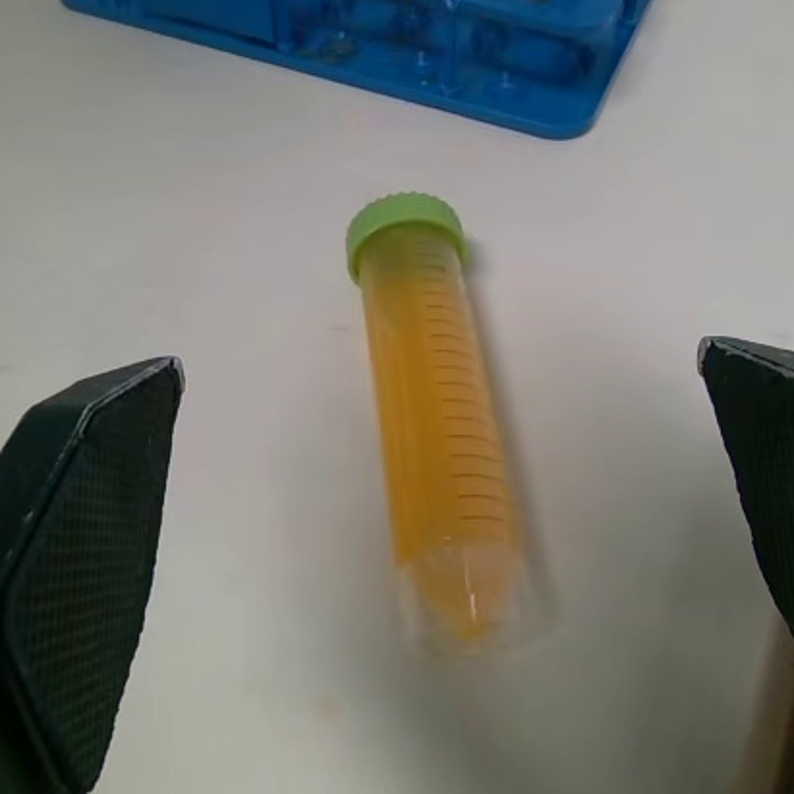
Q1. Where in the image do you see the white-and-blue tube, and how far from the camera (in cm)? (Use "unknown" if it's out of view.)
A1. unknown

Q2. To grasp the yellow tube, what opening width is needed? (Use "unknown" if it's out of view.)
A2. 2.8 centimetres

